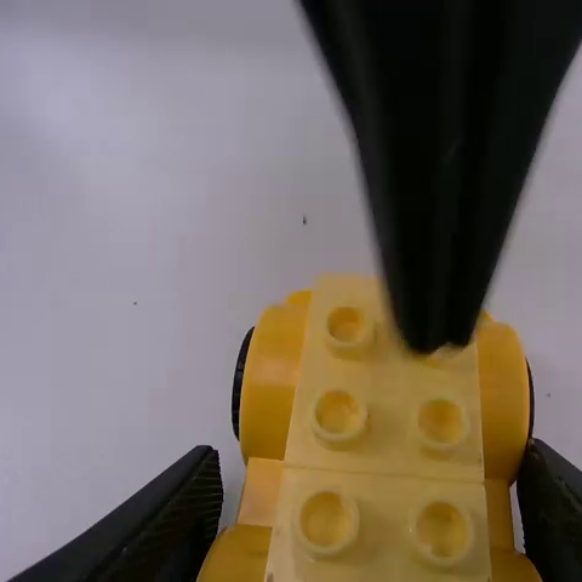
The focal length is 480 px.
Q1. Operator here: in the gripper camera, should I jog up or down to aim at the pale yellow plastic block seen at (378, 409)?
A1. up

